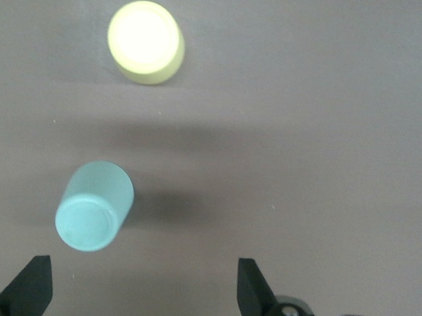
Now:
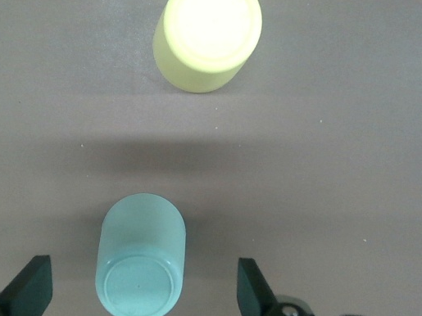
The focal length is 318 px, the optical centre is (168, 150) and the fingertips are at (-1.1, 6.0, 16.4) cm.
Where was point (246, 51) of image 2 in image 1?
[166, 59]
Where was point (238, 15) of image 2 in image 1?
[159, 33]
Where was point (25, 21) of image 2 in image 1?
[11, 20]
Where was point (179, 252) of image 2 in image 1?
[122, 206]
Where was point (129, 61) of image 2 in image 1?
[93, 57]
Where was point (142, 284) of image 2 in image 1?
[88, 224]
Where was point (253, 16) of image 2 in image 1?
[170, 34]
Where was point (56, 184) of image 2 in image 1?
[31, 150]
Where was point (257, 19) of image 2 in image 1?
[174, 35]
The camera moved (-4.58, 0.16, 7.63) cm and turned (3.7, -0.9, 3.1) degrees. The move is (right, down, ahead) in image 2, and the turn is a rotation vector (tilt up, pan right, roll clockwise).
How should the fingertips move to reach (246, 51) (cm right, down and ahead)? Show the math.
In image 1: (166, 59)
Lens distortion: small
Corrected for the turn = (166, 59) rotated by (-3.7, 0.9, -3.1) degrees = (167, 81)
Shift in x = 167 - 246 = -79 px
Pixels from centre = 167 - 168 = -1 px
Depth = (focal length × move right - pixels from centre × move ahead) / shift = (318 × (-4.58) - (-1) × 7.63) / (-79) = (-1456.44 - (-7.63)) / (-79) = -1448.81 / (-79) = 18.3 cm
Right of the camera = (x - centre x) × depth / focal length = (246 - 168) × 18.3 / 318 = 4.5 cm
Down from the camera = (y - centre y) × depth / focal length = (51 - 150) × 18.3 / 318 = -5.7 cm
From the fingertips = (right, down, depth) - fingertips = (4.5, -5.7, 18.3) - (-1.1, 6.0, 16.4) = (5.6, -11.7, 1.9) cm
Between the fingers? no
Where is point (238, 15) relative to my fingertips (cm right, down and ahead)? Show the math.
In image 1: (159, 33)
Lens distortion: small
Corrected for the turn = (159, 33) rotated by (-3.7, 0.9, -3.1) degrees = (159, 56)
Shift in x = 159 - 238 = -79 px
Pixels from centre = 159 - 168 = -9 px
Depth = (focal length × move right - pixels from centre × move ahead) / shift = (318 × (-4.58) - (-9) × 7.63) / (-79) = (-1456.44 - (-68.67)) / (-79) = -1387.77 / (-79) = 17.6 cm
Right of the camera = (x - centre x) × depth / focal length = (238 - 168) × 17.6 / 318 = 3.9 cm
Down from the camera = (y - centre y) × depth / focal length = (15 - 150) × 17.6 / 318 = -7.5 cm
From the fingertips = (right, down, depth) - fingertips = (3.9, -7.5, 17.6) - (-1.1, 6.0, 16.4) = (5.0, -13.5, 1.2) cm
Between the fingers? no
